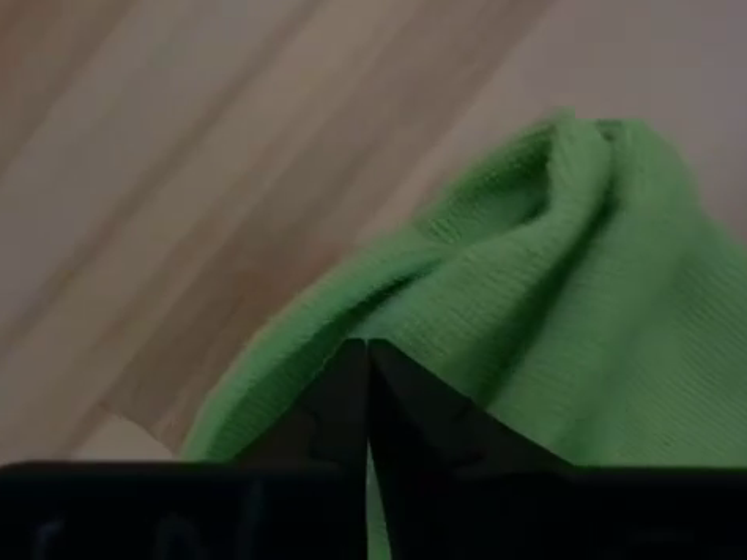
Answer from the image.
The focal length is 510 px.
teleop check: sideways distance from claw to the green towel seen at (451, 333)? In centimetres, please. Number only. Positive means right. 1.8
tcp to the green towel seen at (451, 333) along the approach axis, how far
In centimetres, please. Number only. 0.9
